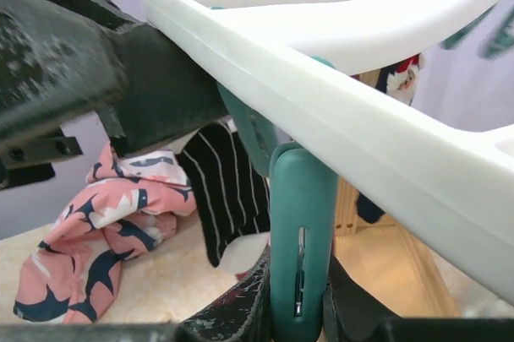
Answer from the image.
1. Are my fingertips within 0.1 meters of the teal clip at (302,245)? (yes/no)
Yes
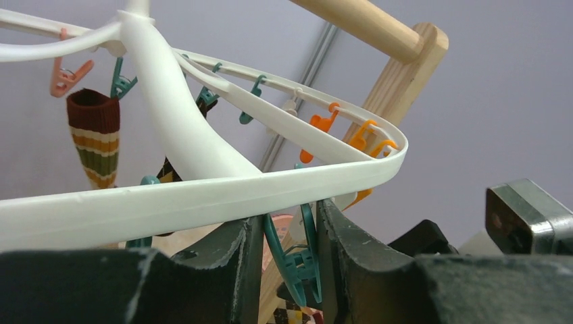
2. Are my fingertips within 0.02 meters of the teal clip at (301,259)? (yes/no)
No
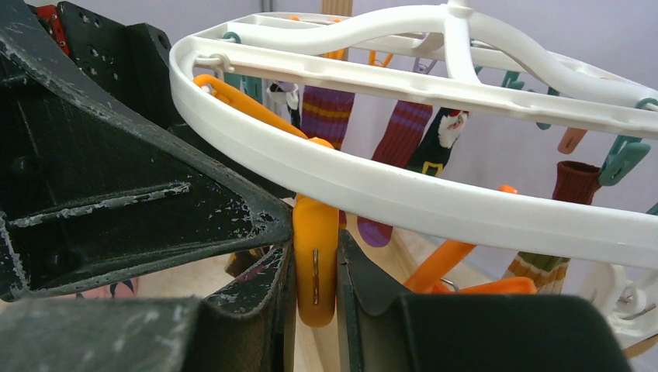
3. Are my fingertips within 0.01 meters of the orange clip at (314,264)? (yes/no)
No
